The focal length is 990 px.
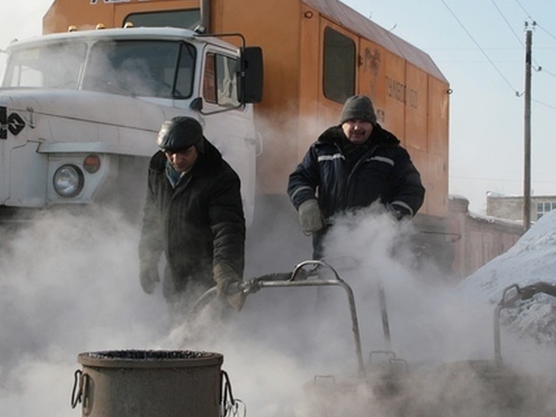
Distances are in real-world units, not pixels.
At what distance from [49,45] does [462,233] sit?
10.4 meters

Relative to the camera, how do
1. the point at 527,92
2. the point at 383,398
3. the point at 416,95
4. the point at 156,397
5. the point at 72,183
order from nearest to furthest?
the point at 156,397 → the point at 383,398 → the point at 72,183 → the point at 416,95 → the point at 527,92

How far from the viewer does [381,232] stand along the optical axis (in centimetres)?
652

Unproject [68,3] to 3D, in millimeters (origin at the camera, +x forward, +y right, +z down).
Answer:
(10052, -2148, -2109)

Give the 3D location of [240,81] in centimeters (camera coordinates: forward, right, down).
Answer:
(825, -31, -107)

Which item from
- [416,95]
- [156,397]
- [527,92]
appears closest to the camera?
[156,397]

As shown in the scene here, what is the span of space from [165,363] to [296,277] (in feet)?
6.96

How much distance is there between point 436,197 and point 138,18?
4.79 m

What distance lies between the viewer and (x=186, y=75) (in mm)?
8296

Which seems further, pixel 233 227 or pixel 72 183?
pixel 72 183

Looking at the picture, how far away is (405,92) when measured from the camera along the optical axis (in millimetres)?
11715

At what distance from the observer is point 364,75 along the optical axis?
10.4 metres

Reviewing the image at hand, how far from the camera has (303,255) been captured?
29.6 ft

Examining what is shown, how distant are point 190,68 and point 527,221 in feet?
78.9

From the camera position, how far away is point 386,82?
1105 centimetres

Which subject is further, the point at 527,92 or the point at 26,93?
the point at 527,92

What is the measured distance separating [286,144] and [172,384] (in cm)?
570

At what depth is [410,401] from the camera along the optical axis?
513 cm

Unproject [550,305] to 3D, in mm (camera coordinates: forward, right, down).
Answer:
(6399, 1758, 625)

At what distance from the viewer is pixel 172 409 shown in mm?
3594

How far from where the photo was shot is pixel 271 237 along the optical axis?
8999 millimetres

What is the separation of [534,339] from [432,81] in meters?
7.06

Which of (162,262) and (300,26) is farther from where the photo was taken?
(300,26)
